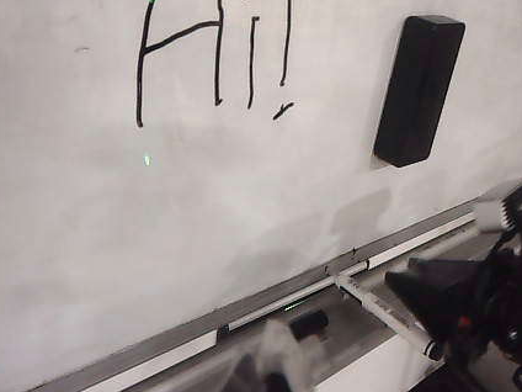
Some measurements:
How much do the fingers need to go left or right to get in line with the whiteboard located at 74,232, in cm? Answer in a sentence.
The horizontal offset in the image from the tool tip to the whiteboard located at 74,232 is 12.3 cm to the left.
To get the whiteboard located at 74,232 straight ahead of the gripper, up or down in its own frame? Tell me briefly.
It's down in the gripper's frame.
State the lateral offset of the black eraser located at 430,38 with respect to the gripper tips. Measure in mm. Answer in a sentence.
The off-center distance of the black eraser located at 430,38 from the gripper centerline is 98 mm to the right.
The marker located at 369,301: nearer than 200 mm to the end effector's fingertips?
No.
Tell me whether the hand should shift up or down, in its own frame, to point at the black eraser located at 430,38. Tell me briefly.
It's down.
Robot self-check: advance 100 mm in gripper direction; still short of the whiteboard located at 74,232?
Yes.
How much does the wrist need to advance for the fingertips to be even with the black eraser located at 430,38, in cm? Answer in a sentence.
The forward offset of the black eraser located at 430,38 from the gripper's fingertips along the approach axis is 35.4 cm.
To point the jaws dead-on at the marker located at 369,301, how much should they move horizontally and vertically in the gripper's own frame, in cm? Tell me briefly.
Shift 5.8 cm to the right and 27.5 cm down.
